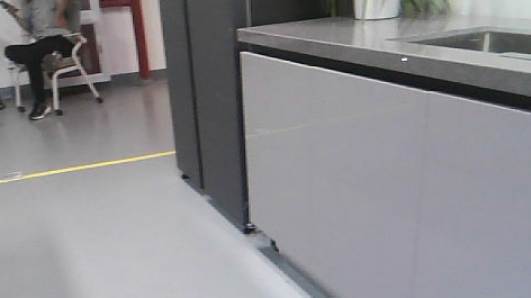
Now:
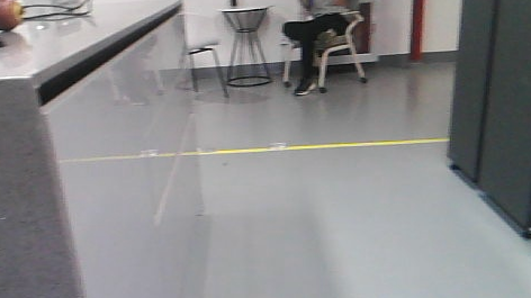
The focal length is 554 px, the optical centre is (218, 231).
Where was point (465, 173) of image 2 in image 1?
[193, 181]
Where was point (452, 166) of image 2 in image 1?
[183, 176]
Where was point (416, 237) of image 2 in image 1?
[155, 250]
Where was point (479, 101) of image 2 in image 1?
[191, 115]
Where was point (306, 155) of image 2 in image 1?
[44, 182]
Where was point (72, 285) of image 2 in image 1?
out of view
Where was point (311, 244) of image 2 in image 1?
[51, 277]
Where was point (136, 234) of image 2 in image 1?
out of view
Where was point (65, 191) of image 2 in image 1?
out of view
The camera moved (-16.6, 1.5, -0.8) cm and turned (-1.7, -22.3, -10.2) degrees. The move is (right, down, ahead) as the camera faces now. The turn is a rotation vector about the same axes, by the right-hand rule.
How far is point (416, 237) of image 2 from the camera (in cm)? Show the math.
Match in image 1: (155, 250)
Lens distortion: small
Corrected for the turn = (155, 250) rotated by (1.7, 22.3, 10.2) degrees = (373, 242)
Shift in x = 373 - 416 = -43 px
Pixels from centre = 373 - 218 = 155 px
Depth = (focal length * move right - pixels from centre * move ahead) / shift = (554 * (-16.6) - 155 * (-0.8)) / (-43) = (-9196.4 - (-124)) / (-43) = -9072.4 / (-43) = 211.0 cm
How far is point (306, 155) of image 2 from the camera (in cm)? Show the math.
Match in image 1: (44, 182)
Lens distortion: small
Corrected for the turn = (44, 182) rotated by (1.7, 22.3, 10.2) degrees = (276, 157)
Shift in x = 276 - 306 = -30 px
Pixels from centre = 276 - 218 = 58 px
Depth = (focal length * move right - pixels from centre * move ahead) / shift = (554 * (-16.6) - 58 * (-0.8)) / (-30) = (-9196.4 - (-46.4)) / (-30) = -9150 / (-30) = 305.0 cm
